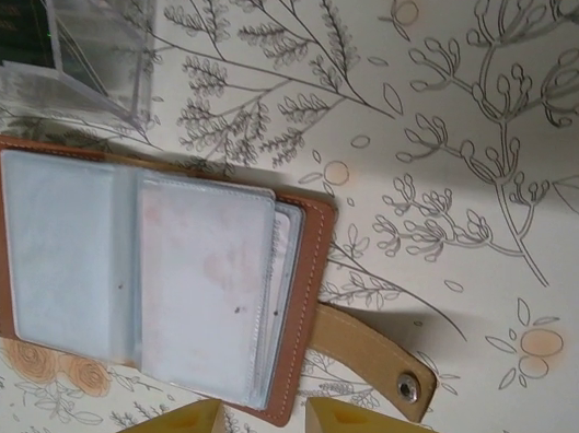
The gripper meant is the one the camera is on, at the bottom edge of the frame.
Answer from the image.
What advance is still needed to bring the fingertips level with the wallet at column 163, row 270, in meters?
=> 0.091
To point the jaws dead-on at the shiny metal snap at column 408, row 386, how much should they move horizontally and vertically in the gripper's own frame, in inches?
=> right: 2.0, down: 1.3
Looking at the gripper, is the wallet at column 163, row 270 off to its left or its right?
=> left
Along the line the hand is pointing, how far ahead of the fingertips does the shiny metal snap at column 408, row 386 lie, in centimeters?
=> 4.4
